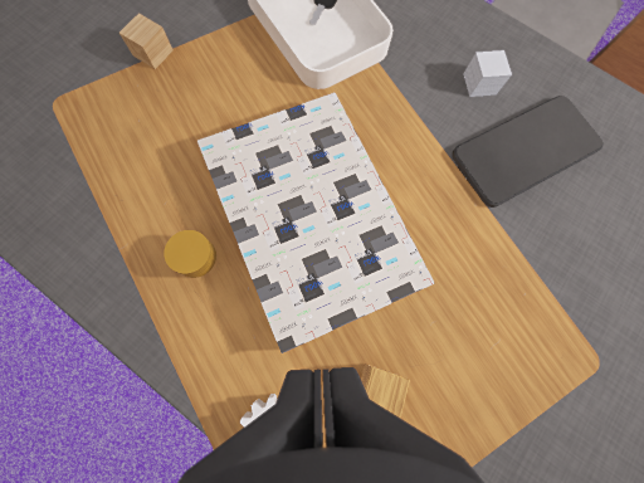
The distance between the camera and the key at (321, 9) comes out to 14.7 inches.
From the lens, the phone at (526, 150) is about 13.3 inches away.
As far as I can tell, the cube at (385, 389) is 10.0 inches from the camera.
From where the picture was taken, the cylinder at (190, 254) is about 11.1 inches away.
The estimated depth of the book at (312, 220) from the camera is 11.4 inches.
